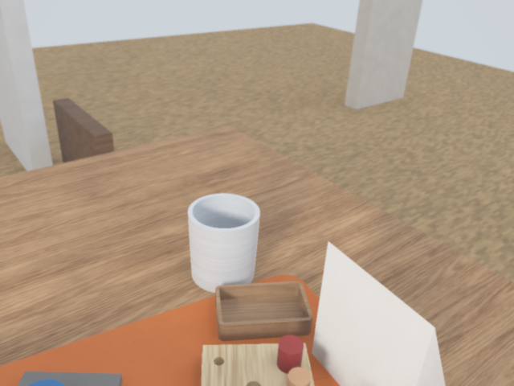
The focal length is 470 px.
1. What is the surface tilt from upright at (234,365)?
90 deg
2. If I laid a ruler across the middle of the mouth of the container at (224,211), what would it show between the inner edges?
5 cm
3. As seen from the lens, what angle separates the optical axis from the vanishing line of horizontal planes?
29 deg
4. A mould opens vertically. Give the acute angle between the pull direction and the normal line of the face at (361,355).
90 deg
